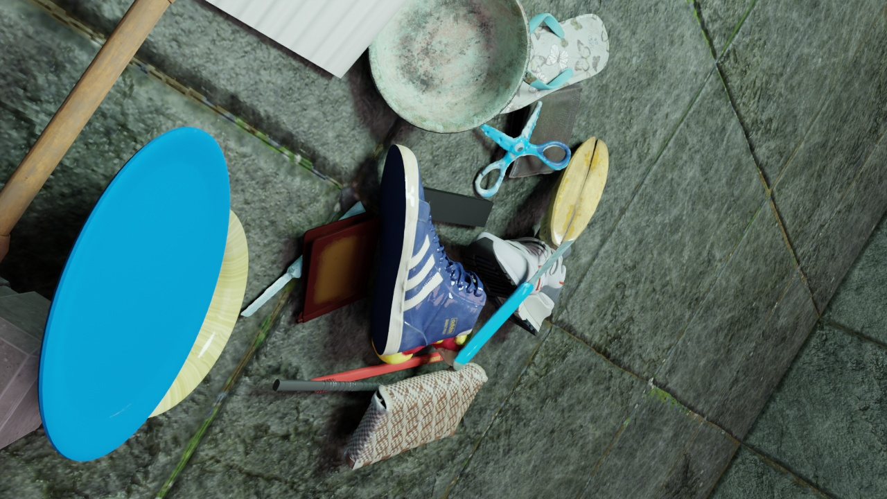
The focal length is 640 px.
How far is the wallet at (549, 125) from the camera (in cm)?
79.9
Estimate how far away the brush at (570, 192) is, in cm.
83.4
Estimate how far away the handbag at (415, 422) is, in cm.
81.0
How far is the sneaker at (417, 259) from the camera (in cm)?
68.5
